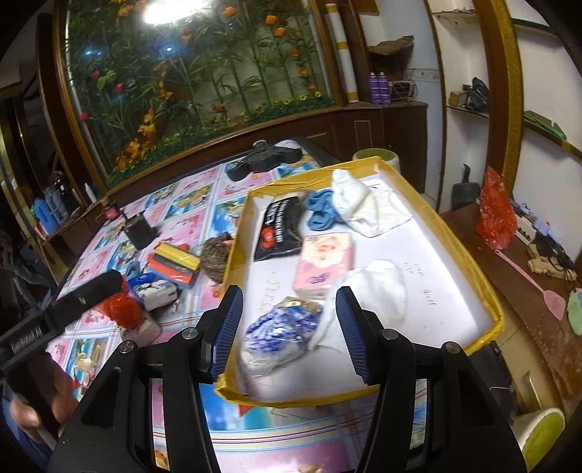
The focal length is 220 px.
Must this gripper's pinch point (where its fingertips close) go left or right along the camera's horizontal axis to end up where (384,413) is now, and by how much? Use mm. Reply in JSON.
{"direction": "right", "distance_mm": 24}

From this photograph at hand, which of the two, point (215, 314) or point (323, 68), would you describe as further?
point (323, 68)

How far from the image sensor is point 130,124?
3.512 ft

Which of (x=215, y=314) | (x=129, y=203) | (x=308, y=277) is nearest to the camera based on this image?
(x=215, y=314)

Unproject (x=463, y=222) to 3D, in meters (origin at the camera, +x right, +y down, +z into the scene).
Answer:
(0.764, -0.067, 0.756)

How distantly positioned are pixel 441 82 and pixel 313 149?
2.758 ft

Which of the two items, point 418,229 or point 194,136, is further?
point 194,136

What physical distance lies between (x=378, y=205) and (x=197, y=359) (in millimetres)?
284

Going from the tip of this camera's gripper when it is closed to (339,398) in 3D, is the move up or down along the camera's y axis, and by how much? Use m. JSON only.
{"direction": "down", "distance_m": 0.064}

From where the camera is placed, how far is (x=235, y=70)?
1.07m

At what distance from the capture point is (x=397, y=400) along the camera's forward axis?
44 millimetres

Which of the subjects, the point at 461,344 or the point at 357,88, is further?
the point at 357,88

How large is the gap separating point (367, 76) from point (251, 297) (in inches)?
59.65

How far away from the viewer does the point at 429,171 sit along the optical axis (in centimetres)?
138.1

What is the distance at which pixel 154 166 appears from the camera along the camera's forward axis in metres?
1.21

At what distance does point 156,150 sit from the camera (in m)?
1.22

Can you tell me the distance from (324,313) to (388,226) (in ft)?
0.47

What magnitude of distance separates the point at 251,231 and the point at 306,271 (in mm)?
137

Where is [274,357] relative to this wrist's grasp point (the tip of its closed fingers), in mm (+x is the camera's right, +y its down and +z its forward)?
(-12, 57, 29)

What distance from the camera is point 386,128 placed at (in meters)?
1.19

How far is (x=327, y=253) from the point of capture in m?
0.23

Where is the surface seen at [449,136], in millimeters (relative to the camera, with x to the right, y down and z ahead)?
(823, -520, 841)

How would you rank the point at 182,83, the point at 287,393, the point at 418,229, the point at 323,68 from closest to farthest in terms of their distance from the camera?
the point at 287,393, the point at 418,229, the point at 182,83, the point at 323,68

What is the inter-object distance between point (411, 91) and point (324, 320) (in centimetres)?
164.9

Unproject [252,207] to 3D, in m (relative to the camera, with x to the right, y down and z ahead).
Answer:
(-0.057, -0.048, 0.358)

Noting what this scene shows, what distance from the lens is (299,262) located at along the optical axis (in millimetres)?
231

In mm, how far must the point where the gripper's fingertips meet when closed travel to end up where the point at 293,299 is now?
79
